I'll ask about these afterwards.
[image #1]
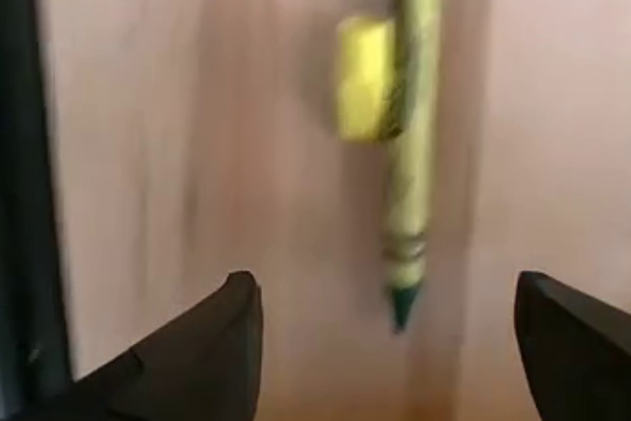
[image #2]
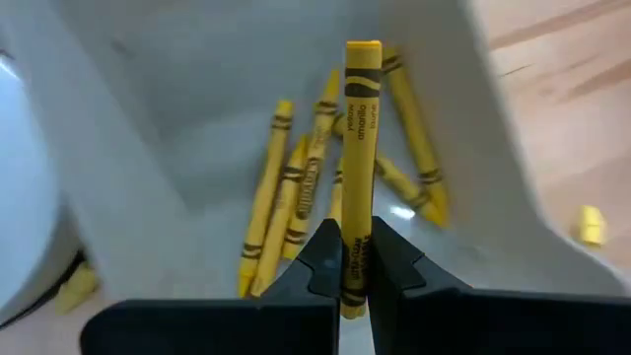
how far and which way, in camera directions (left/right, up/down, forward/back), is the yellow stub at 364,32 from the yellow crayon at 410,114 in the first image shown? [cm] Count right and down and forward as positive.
[-0.9, -1.5, -0.6]

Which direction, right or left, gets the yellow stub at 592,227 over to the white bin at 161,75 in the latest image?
left

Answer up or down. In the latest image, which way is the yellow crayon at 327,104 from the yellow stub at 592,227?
up

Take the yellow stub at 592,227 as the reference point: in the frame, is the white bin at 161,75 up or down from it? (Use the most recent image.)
up

